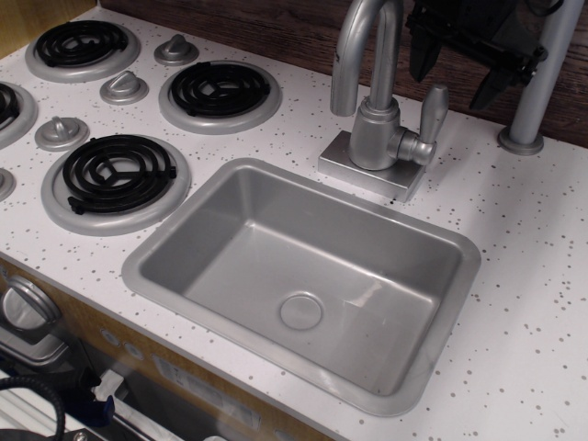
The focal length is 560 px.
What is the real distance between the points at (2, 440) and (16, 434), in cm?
0.7
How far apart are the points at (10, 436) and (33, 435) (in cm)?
1.1
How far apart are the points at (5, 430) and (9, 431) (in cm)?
0.2
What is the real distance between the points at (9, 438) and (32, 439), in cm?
1.1
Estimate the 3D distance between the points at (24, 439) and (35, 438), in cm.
0.5
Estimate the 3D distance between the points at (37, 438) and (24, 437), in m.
0.006
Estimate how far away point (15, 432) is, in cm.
26.6
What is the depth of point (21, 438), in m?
0.264
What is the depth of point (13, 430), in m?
0.266
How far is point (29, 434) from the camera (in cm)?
26.5
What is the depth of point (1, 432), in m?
0.266
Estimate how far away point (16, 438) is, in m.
0.264
